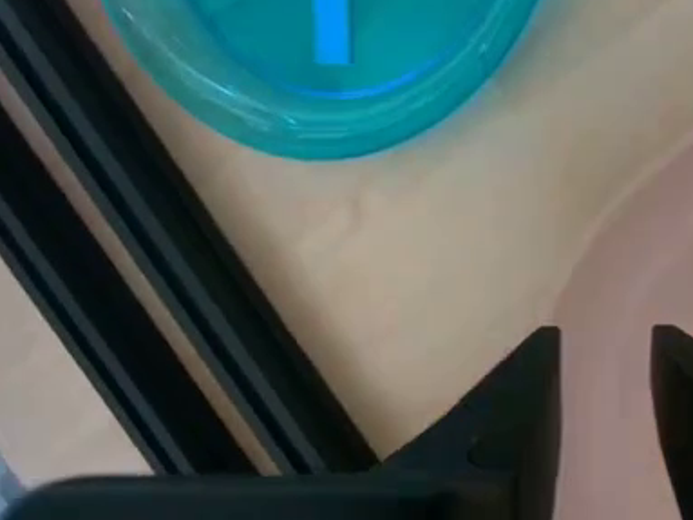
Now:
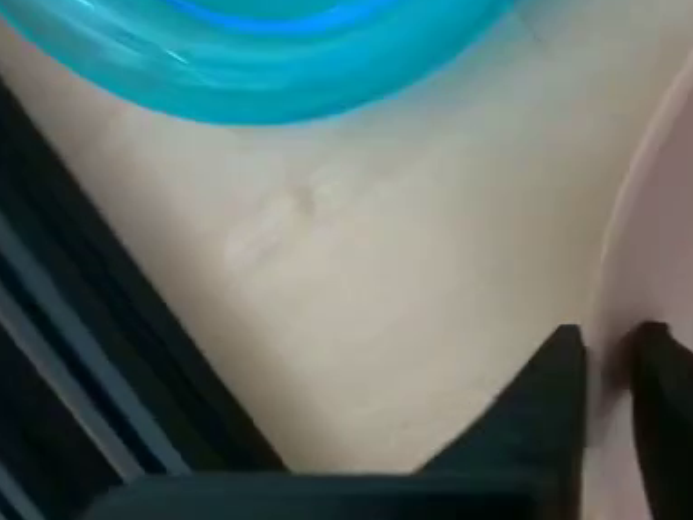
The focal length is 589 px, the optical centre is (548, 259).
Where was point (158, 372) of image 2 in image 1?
[255, 331]
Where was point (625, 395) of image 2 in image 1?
moved
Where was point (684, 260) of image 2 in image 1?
[601, 246]
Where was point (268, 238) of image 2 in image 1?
[332, 239]
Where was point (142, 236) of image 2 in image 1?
[245, 239]
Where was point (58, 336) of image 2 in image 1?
[191, 306]
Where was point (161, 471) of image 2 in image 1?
[256, 401]
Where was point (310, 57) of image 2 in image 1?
[362, 118]
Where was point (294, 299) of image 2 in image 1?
[348, 281]
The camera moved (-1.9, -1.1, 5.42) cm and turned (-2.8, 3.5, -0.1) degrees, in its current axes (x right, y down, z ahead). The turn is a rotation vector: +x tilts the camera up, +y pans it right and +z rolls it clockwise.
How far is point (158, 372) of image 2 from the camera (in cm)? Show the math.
Same point in image 1: (255, 331)
Lens distortion: small
With the camera's turn undone = (255, 331) rotated by (2.8, -3.5, 0.1) degrees = (210, 303)
Disparity in y = 303 - 372 = -69 px
Pixels from centre = 303 - 259 = 44 px
Depth = (focal length * move down - pixels from centre * move ahead) / disparity = (589 * (-1.1) - 44 * 5.42) / (-69) = (-647.9 - 238.48) / (-69) = -886.38 / (-69) = 12.8 cm
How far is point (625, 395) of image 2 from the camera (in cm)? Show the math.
Same point in image 1: it moved, so can't triangulate
Estimated depth: about 10.7 cm
